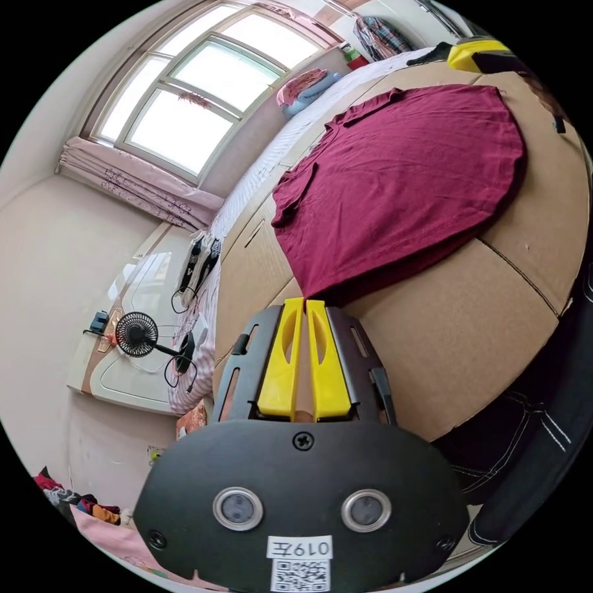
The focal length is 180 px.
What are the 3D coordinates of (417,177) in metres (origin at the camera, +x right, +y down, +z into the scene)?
(0.182, -0.181, 0.204)

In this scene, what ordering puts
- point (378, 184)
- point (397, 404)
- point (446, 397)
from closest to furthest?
point (446, 397)
point (397, 404)
point (378, 184)

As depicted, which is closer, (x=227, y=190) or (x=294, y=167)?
(x=294, y=167)

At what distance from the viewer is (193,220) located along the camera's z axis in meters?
2.429

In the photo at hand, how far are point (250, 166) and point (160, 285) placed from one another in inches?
84.56

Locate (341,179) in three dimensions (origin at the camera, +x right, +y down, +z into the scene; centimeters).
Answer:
(9.9, -25.8, 34.9)

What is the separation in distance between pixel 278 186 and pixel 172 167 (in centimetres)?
298.0

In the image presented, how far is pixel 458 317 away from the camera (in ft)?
0.449

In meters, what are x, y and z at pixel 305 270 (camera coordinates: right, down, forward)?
(0.015, -0.046, 0.320)

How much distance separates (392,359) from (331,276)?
145 millimetres

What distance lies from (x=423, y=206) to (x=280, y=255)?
1.076ft

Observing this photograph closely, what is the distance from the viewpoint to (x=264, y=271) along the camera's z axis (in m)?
0.480

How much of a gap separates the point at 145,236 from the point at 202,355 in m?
2.284

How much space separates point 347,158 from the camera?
364 mm

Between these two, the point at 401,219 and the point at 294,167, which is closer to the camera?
the point at 401,219

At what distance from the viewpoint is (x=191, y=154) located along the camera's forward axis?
2.203 metres

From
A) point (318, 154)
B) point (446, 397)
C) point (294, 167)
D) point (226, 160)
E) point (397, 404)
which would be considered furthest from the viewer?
point (226, 160)

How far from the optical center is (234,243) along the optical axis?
2.942 feet

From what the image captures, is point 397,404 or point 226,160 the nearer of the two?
point 397,404

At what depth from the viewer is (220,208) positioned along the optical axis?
240.0cm

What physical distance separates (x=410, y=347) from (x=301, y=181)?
1.838 ft

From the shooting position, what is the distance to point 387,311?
7.87 inches

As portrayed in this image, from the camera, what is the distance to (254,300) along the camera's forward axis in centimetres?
46.5
